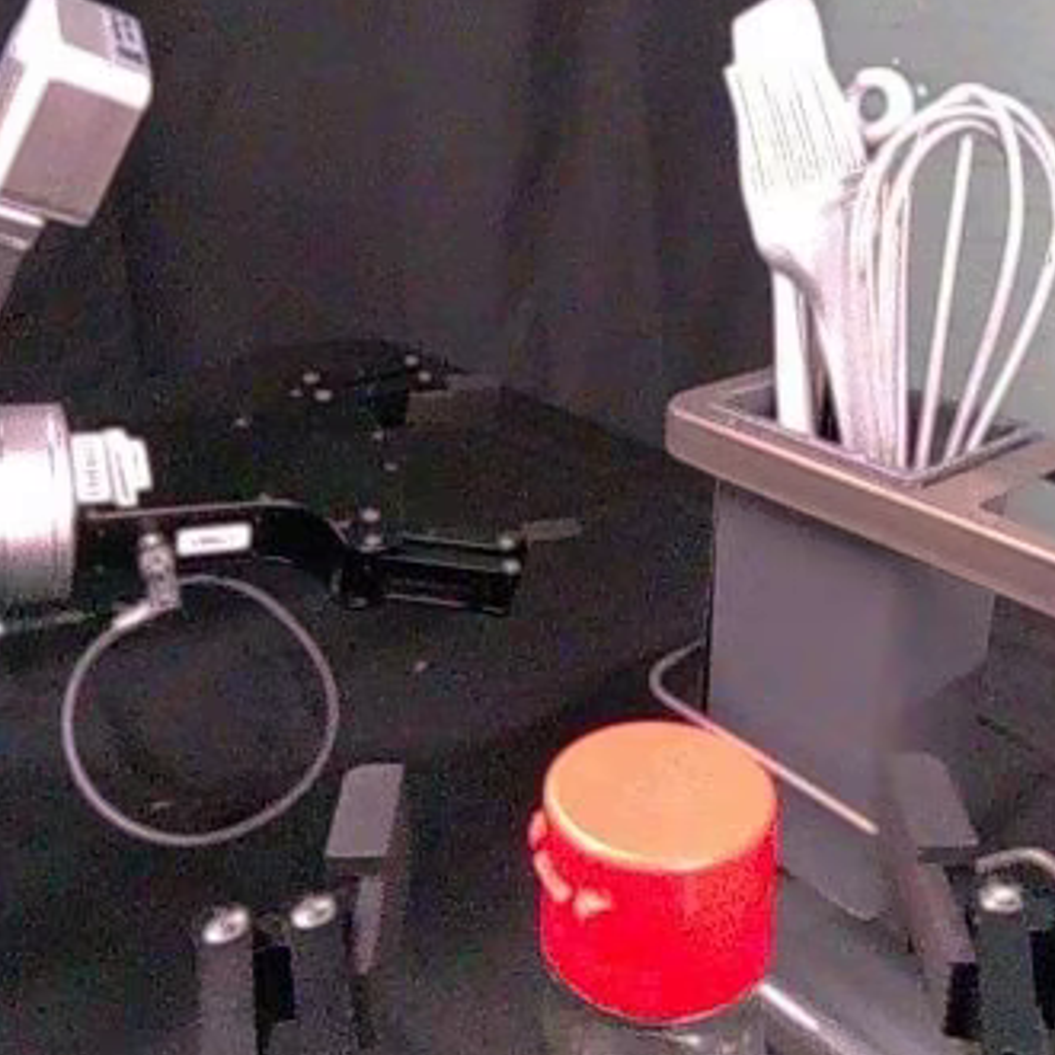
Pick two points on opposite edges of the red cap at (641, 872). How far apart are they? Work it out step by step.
Real span ≈ 2.9 cm
Edges: (535, 872), (775, 872)
Span in the image = 775 − 535 = 240 px
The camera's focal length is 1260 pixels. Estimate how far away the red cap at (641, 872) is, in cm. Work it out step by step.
Depth = focal length × real span / span in the image = 1260 × 2.9 / 240 = 15.2 cm
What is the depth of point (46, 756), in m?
0.432
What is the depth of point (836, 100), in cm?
29.7
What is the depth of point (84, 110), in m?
0.277
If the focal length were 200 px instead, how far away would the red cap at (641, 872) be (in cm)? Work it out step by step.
Depth = focal length × real span / span in the image = 200 × 2.9 / 240 = 2.4 cm
